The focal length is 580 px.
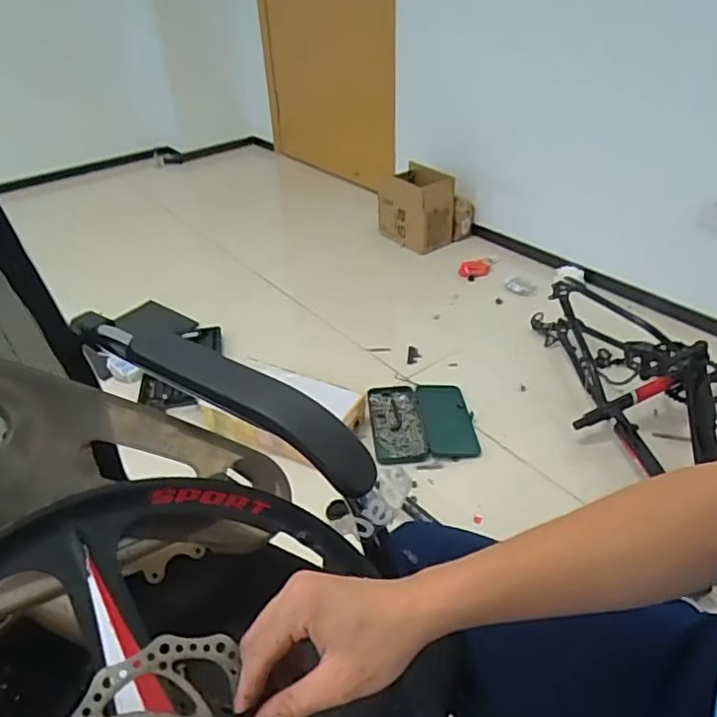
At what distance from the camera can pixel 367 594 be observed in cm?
36.3

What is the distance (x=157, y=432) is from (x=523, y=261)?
66.74 inches

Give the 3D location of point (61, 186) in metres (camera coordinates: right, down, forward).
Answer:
(-1.181, -0.684, 2.311)

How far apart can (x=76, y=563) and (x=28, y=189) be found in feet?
7.635

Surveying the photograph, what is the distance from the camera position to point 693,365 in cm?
133.1

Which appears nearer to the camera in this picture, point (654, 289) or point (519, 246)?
point (654, 289)

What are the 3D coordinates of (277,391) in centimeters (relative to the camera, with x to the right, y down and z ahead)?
(-7.2, 2.9, 51.3)

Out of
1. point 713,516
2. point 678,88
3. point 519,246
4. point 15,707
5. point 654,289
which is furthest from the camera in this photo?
point 519,246

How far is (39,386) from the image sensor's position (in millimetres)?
521

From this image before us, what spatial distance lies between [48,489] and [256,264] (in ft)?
5.409

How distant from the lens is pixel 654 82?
108.4cm

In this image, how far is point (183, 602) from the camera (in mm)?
594

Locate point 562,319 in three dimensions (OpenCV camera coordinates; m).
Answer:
(0.578, -0.110, 1.643)

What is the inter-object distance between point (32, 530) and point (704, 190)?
1660 millimetres

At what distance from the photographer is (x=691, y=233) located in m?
1.655

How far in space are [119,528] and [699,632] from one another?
491 millimetres

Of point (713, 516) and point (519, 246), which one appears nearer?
point (713, 516)

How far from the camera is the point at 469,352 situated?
5.415 feet

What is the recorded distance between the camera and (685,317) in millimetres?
1657

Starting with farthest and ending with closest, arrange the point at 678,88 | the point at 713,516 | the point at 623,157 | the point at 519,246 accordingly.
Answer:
the point at 519,246, the point at 623,157, the point at 678,88, the point at 713,516

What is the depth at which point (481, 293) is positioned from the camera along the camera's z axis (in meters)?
1.906

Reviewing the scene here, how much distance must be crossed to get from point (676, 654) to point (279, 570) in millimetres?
379
